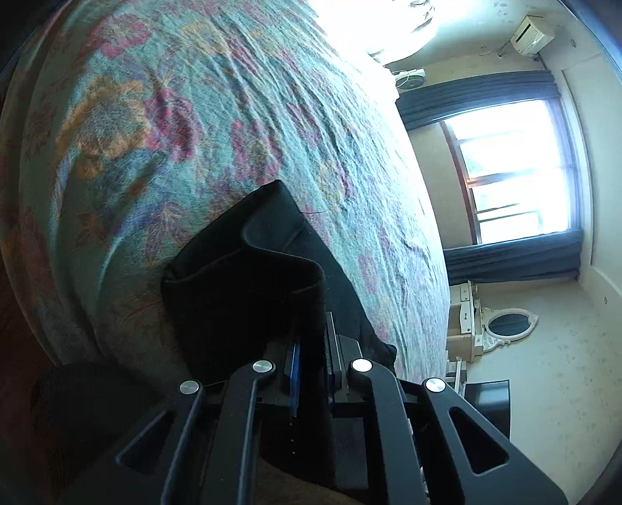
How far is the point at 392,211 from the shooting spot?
58.6 centimetres

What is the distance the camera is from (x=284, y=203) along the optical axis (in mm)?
193

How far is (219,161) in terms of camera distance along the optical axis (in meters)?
0.174

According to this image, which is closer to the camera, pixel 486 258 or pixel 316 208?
pixel 316 208

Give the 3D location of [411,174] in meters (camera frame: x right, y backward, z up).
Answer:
(0.478, -1.012, 0.404)

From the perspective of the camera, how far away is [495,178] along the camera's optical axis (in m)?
2.431

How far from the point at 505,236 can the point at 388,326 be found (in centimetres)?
359.3

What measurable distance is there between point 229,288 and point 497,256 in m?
3.679

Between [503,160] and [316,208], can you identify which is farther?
[503,160]

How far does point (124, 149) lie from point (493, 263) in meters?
3.785

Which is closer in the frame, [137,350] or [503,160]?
[137,350]

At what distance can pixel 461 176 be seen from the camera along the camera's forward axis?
2.624m

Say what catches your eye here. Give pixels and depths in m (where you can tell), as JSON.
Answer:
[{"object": "bright window", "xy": [517, 171]}, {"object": "floral bedspread", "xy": [163, 128], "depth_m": 0.130}]

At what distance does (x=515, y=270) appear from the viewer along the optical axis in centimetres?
255.1

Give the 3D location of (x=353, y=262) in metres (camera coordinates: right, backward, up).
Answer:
(0.062, -0.344, -0.005)

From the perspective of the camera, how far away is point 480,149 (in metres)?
2.361

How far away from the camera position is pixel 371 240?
42.3cm

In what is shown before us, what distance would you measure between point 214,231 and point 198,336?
70 millimetres
